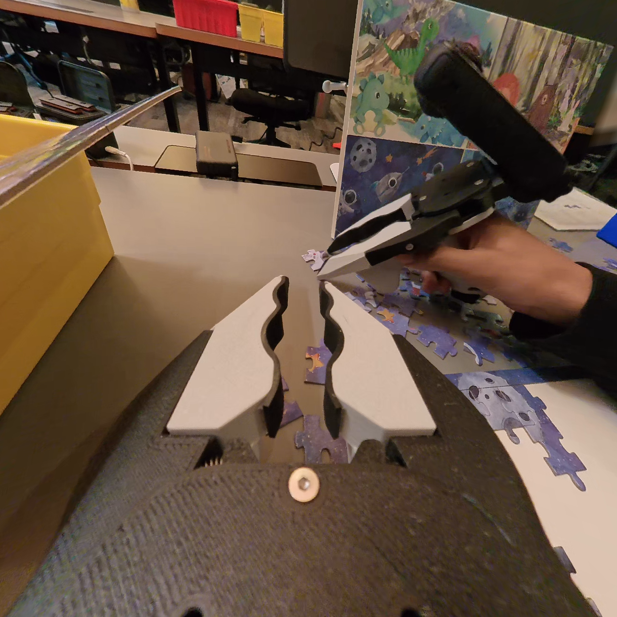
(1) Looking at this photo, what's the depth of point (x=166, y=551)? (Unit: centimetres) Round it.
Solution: About 4 centimetres.
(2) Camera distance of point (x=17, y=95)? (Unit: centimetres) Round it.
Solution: About 32 centimetres.
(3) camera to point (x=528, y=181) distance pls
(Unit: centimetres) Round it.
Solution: About 17 centimetres.
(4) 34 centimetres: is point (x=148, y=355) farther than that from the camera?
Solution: Nope.
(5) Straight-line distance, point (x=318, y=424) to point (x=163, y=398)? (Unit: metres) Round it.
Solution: About 0.12 metres.
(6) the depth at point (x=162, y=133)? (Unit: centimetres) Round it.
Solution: About 47 centimetres.
